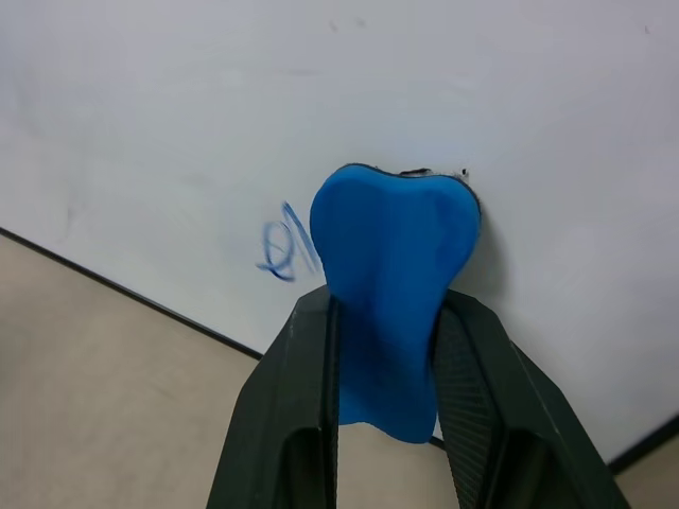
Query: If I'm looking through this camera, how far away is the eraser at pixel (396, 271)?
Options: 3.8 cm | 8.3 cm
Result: 8.3 cm
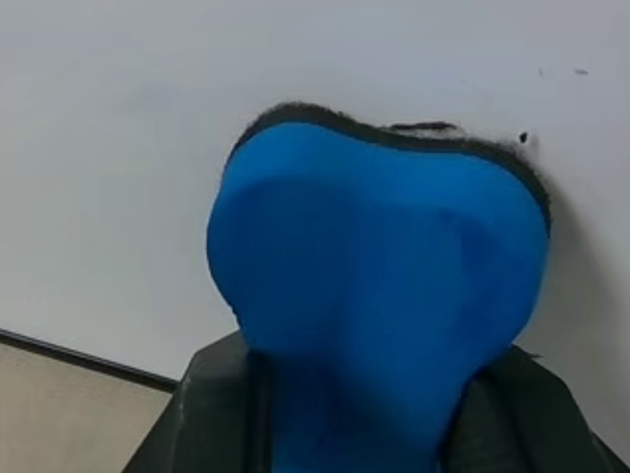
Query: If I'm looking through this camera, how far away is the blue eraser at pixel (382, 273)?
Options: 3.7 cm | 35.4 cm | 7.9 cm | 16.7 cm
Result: 7.9 cm
